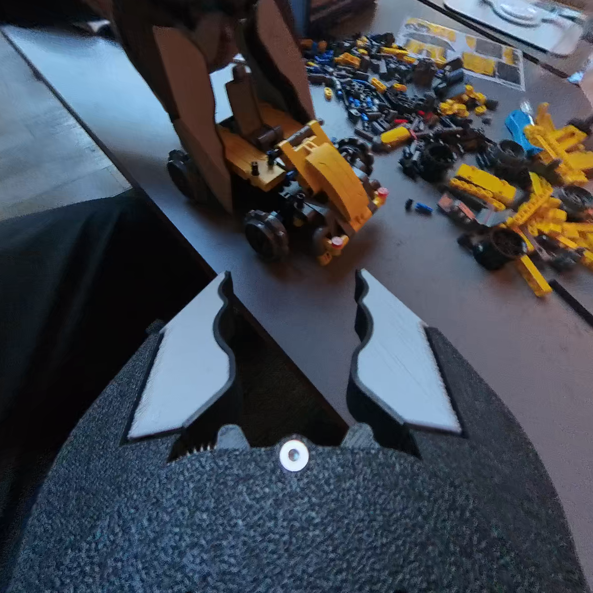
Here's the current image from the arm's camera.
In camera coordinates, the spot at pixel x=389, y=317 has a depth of ten centimetres.
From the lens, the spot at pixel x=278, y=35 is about seventeen centimetres away.
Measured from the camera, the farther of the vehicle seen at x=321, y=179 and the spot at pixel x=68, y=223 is the spot at pixel x=68, y=223.
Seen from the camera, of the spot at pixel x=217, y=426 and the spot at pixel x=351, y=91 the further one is the spot at pixel x=351, y=91.
